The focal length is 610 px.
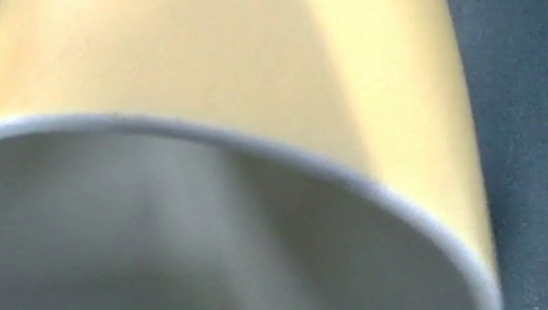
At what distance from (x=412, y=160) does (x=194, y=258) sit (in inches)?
2.11

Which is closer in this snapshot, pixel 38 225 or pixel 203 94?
pixel 203 94

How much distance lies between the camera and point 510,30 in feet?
0.544

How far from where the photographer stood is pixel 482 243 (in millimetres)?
67

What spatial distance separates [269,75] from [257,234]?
5.1cm

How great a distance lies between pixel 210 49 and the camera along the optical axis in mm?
61

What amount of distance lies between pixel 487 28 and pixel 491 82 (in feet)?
0.045

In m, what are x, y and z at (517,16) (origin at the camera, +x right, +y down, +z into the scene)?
(0.060, -0.035, 0.166)

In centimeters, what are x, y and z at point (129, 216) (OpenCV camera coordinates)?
(-2.6, 1.1, 10.4)

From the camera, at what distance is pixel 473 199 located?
0.069 meters

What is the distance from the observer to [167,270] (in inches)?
4.08

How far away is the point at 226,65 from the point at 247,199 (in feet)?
0.169

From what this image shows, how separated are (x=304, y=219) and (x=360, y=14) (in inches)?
1.65

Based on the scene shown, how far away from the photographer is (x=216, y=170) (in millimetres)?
110

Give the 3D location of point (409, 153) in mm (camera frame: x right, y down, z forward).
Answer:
(13, 0, 64)

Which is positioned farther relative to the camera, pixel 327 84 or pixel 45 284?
pixel 45 284

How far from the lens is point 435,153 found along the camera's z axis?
0.218 ft

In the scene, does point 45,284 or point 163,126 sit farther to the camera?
point 45,284

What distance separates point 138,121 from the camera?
0.056m

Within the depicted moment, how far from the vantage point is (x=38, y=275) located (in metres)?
0.093

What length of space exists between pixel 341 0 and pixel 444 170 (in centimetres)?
2.2
